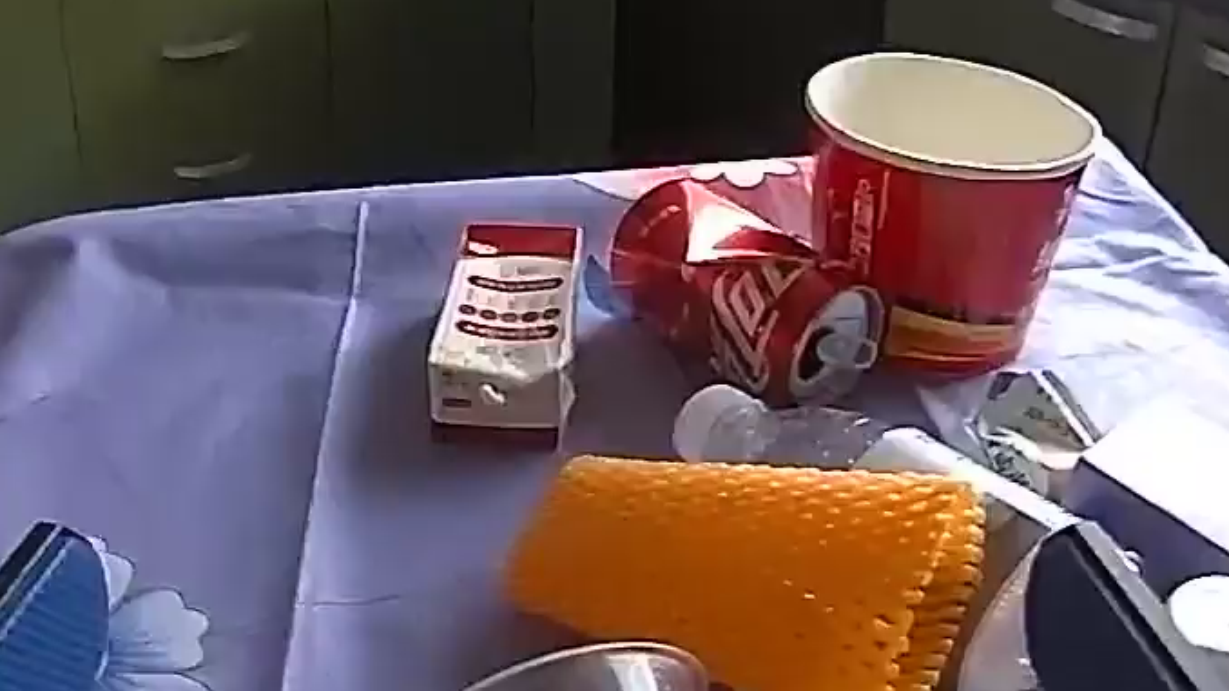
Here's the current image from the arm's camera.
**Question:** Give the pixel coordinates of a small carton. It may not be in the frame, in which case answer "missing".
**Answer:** [506, 330]

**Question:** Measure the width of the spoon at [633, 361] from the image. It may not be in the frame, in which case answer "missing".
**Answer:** missing

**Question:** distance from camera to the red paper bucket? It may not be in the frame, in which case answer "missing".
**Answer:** The camera is separated from the red paper bucket by 420 mm.

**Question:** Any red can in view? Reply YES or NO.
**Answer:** YES

